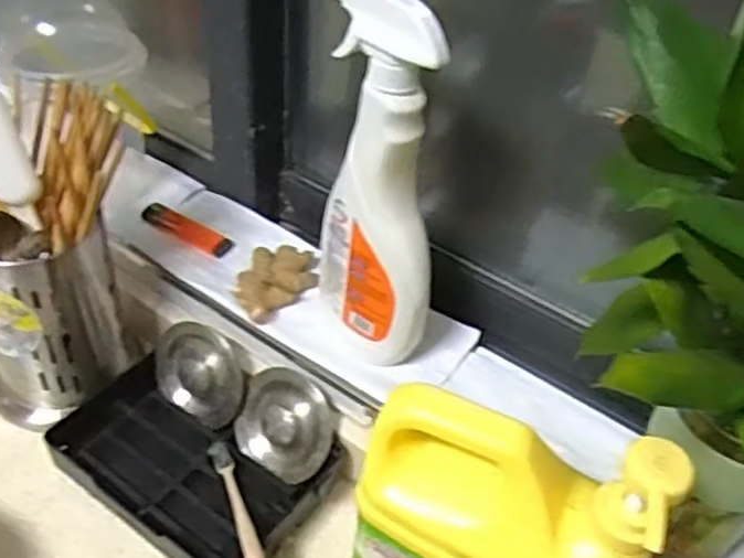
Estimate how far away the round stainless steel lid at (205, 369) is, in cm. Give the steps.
Endpoints: (201, 324), (202, 424)
True size: about 7.7 cm
Apparent size = sqrt((202 - 201)^2 + (424 - 324)^2) = 100 px
Focal length: about 770 px
Depth = focal length * true size / apparent size = 770 * 7.7 / 100 = 59.3 cm
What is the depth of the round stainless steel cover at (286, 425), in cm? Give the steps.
Endpoints: (246, 395), (330, 451)
True size: about 7.5 cm
Apparent size = sqrt((330 - 246)^2 + (451 - 395)^2) = 101 px
Depth = focal length * true size / apparent size = 770 * 7.5 / 101 = 57.2 cm
